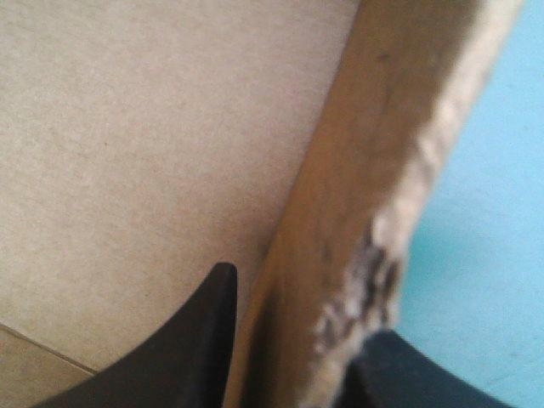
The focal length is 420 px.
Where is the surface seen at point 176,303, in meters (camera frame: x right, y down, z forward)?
(-0.036, 0.046, 0.161)

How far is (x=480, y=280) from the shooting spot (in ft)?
0.50

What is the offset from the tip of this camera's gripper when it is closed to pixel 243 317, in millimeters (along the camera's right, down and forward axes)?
(-12, 17, 34)

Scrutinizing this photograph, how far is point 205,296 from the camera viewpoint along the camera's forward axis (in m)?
0.10

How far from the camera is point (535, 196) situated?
0.15 meters

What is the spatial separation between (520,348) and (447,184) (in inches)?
2.54

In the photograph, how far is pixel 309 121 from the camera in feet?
0.48

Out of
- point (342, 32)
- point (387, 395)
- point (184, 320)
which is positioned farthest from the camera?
point (342, 32)

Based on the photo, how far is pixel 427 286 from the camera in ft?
0.51

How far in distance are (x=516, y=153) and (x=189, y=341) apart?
126 millimetres

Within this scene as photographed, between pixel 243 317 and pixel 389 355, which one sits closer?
pixel 389 355

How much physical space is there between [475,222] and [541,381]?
6.2 cm

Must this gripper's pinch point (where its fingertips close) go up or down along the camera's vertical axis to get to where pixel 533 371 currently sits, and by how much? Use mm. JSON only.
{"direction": "down", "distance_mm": 35}

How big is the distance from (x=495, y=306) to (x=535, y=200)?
40 millimetres

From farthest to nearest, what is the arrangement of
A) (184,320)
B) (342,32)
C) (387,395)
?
1. (342,32)
2. (184,320)
3. (387,395)

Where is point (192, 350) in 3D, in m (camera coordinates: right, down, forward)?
(-0.014, 0.030, 0.076)

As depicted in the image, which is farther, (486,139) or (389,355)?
(486,139)

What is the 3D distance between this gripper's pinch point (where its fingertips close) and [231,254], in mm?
38

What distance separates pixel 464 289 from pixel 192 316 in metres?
0.11

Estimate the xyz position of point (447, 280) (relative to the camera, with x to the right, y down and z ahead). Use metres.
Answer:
(0.064, 0.035, 0.153)

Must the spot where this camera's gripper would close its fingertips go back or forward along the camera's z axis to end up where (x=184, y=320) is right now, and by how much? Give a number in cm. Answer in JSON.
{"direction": "back", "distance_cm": 3.5}

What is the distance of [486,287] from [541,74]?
0.07 meters

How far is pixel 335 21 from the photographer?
14.3cm

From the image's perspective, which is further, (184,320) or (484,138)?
(484,138)

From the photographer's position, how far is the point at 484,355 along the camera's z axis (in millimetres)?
153

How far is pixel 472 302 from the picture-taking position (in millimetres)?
153

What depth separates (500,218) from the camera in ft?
0.49
